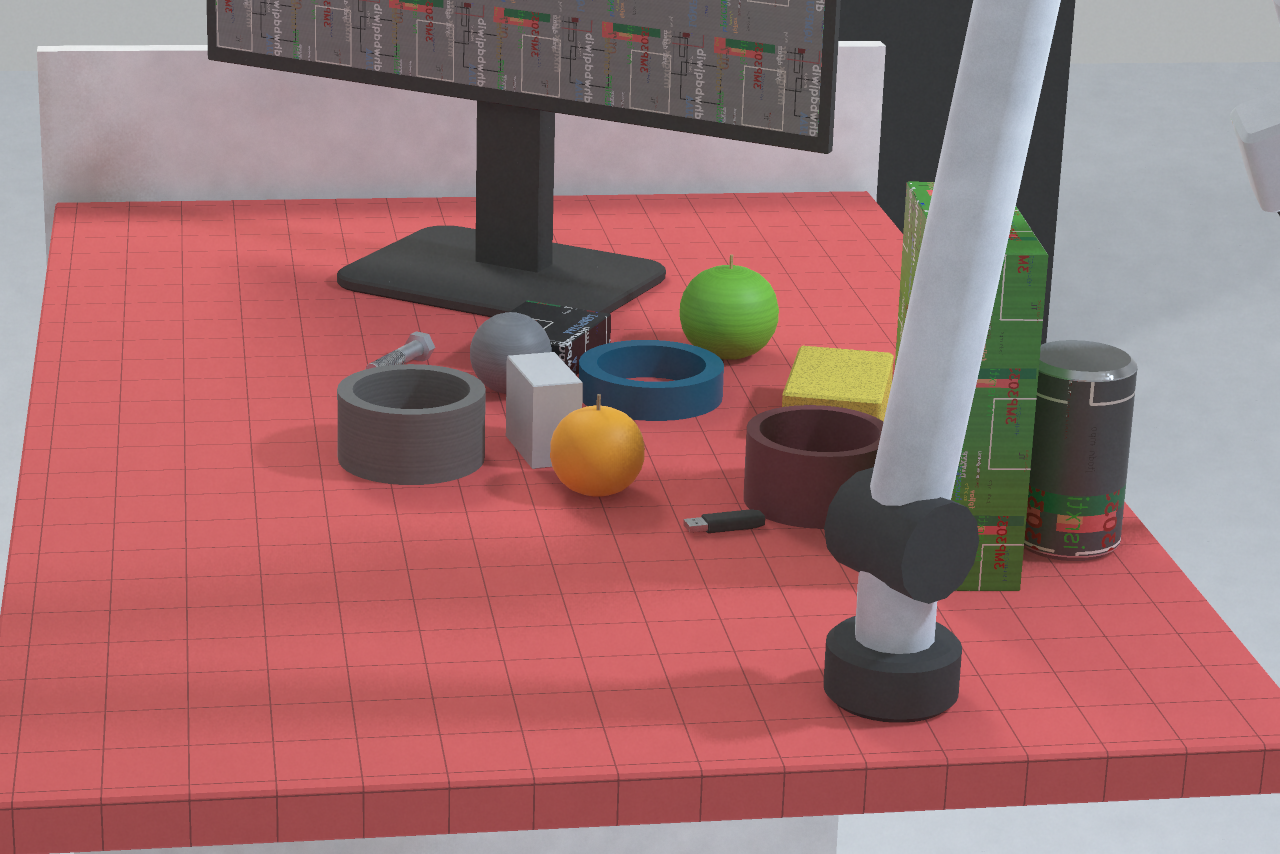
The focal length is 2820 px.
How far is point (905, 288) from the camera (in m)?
1.731
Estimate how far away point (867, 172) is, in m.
2.481
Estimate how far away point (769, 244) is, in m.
2.315
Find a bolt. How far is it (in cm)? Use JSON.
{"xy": [408, 352], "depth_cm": 199.8}
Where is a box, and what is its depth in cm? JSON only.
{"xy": [538, 403], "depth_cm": 181.3}
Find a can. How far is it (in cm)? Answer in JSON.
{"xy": [1080, 450], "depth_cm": 168.3}
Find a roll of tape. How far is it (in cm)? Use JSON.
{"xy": [805, 460], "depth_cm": 173.4}
